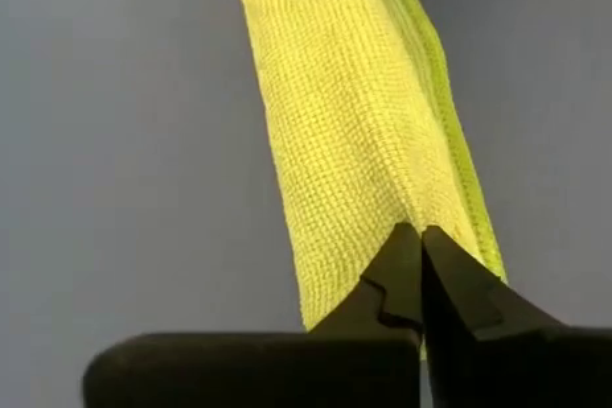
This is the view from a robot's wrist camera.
left/right distance from the fingertips to the small lime-green towel near (370, 151)
A rough figure will do.
10 mm left to line up with the small lime-green towel near (370, 151).

What's the approach-axis offset to the small lime-green towel near (370, 151) from the fingertips? A rough figure will do.
I'd say 26 mm.

by how far is the small lime-green towel near (370, 151) above or below the gripper axis in the wrist cam image
A rough figure will do.
Estimate: 17 mm up.

